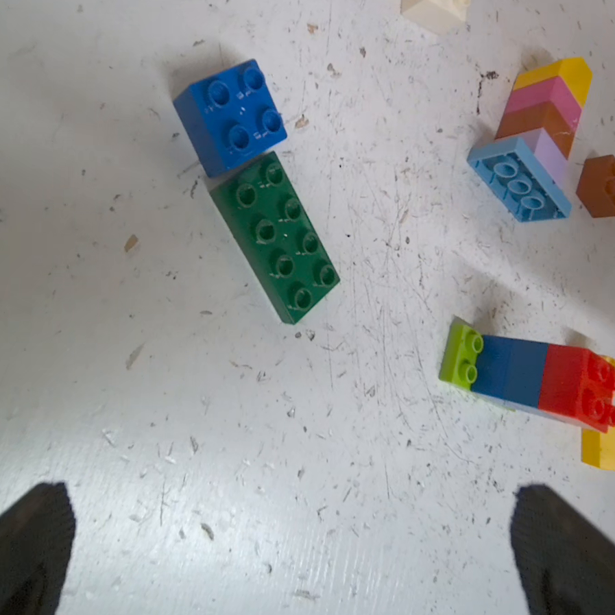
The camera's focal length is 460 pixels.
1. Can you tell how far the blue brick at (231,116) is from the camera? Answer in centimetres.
The depth is 17.3 centimetres.
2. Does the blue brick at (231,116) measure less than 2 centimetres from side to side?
no
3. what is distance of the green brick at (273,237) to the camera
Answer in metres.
Around 0.188 metres.
